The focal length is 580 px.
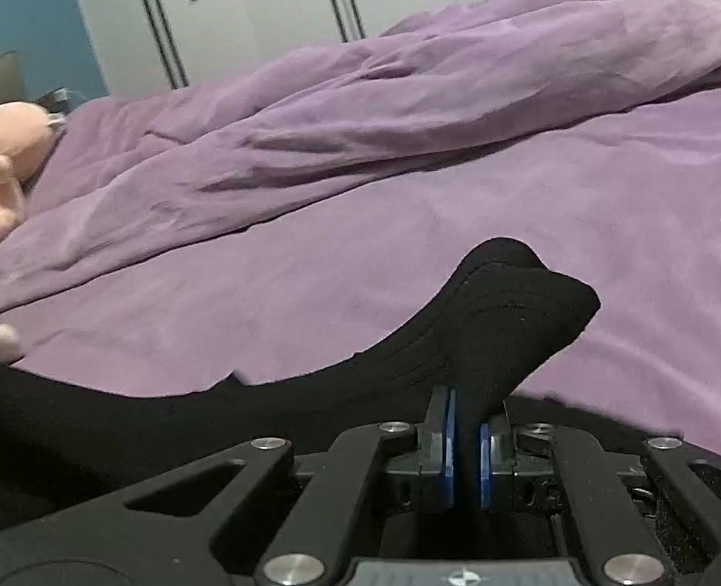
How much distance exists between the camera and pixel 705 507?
60mm

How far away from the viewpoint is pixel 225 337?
0.54 meters

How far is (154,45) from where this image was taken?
2185mm

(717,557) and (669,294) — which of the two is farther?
(669,294)

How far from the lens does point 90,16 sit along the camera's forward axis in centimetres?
218.2

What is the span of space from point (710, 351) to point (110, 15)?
8.554ft

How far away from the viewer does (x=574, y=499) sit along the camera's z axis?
0.07m

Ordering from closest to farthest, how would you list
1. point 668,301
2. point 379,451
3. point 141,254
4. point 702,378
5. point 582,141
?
point 379,451 < point 702,378 < point 668,301 < point 582,141 < point 141,254

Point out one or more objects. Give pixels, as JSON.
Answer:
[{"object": "black garment", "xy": [69, 437]}]

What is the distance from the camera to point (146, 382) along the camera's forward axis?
530 mm

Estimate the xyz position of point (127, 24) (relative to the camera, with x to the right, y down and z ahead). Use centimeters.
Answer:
(-105.6, -112.2, 215.8)

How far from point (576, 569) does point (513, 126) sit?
0.72 m

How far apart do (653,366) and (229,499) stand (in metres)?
0.29

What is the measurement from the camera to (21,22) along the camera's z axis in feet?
6.18

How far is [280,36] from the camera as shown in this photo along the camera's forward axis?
6.714ft

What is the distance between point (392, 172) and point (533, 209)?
10.67 inches

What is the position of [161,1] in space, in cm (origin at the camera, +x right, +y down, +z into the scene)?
(-87.6, -116.9, 207.0)
